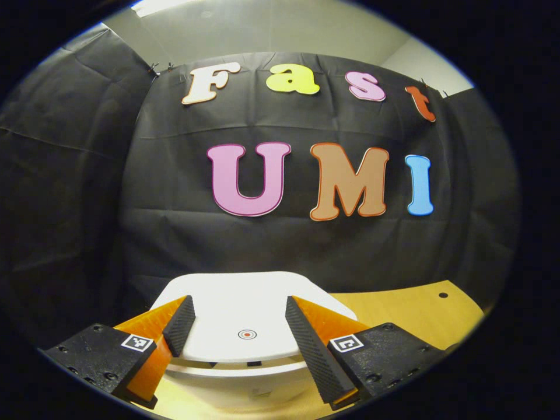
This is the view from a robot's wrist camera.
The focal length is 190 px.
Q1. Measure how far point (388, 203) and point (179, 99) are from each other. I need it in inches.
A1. 39.4 in

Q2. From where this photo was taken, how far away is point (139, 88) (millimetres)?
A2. 513 mm

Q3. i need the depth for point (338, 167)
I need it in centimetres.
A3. 58.2 cm

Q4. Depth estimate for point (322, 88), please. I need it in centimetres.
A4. 60.8 cm

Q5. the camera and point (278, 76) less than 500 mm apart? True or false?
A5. false

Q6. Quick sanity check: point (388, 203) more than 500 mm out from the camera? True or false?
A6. true

